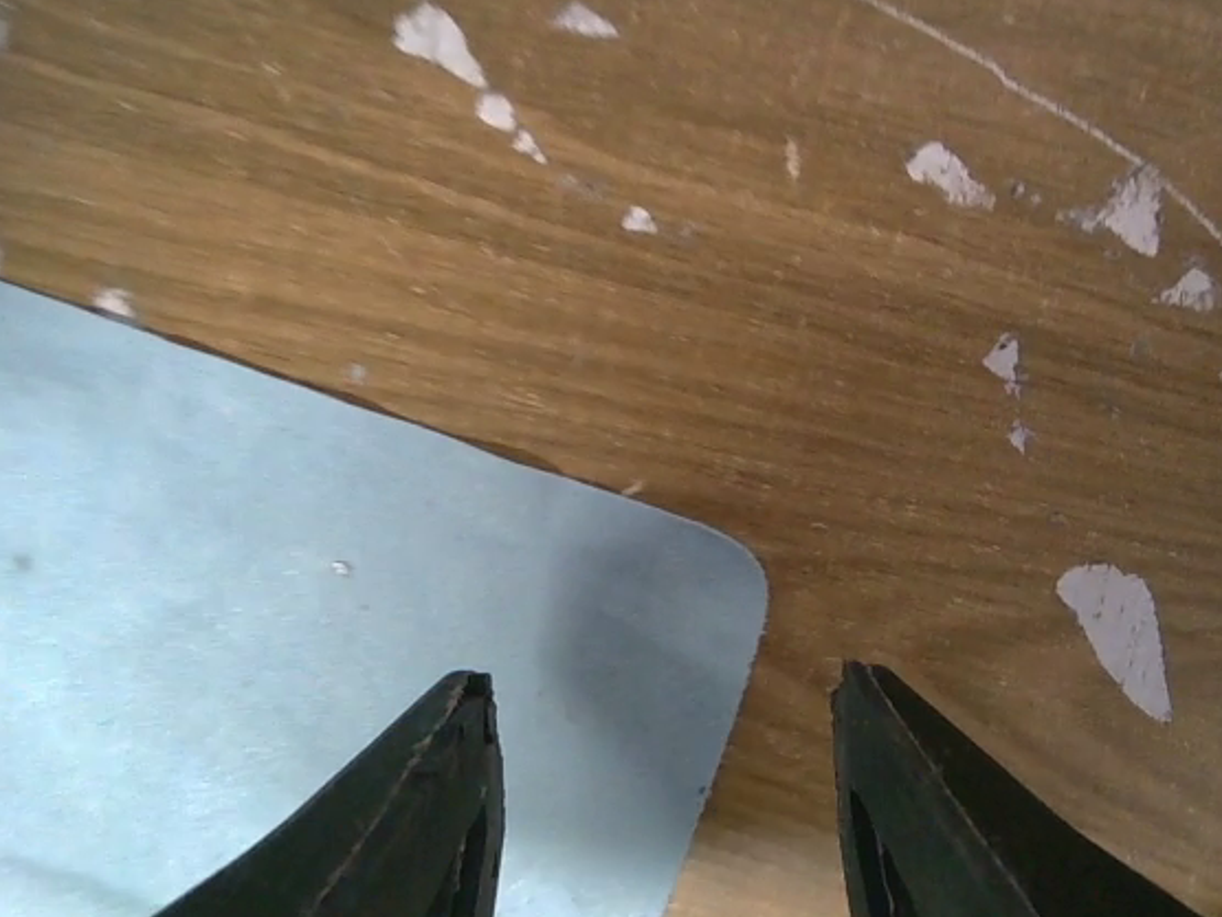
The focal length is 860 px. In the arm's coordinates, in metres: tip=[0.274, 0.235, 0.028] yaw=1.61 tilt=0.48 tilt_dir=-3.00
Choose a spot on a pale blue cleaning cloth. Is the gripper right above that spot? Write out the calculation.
Pale blue cleaning cloth: pixel (223, 564)
Going straight down, the gripper lands at: (673, 680)
Offset right in the picture ≈ -0.059 m
Offset up in the picture ≈ 0.015 m
Picture right, in the arm's axes = (cos(yaw), sin(yaw)) = (cos(1.61), sin(1.61)) = (-0.039, 0.999)
Picture up, in the arm's axes = (-sin(yaw), cos(yaw)) = (-0.999, -0.039)
Move = offset right · picture right + offset up · picture up = -0.059 · (-0.039, 0.999) + 0.015 · (-0.999, -0.039) = (-0.013, -0.060) m
Target = tip + move = (0.274, 0.235) + (-0.013, -0.060) = (0.261, 0.175) m
Distance to move = √((-0.013)² + (-0.060)²) = 0.061 m
Lined up (within 0.02 m)? 0.061 ≥ 0.02, so no
